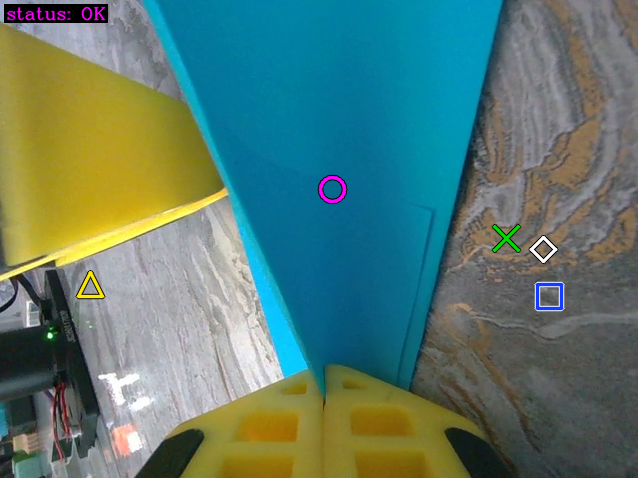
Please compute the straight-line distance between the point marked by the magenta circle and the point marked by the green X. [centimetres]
3 cm
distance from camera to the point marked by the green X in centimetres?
7 cm
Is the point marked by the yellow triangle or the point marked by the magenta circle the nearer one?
the point marked by the magenta circle
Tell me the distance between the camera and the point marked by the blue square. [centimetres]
6 cm
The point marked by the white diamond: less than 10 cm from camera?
yes
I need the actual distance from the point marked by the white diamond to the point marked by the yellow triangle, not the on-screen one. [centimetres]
33 cm
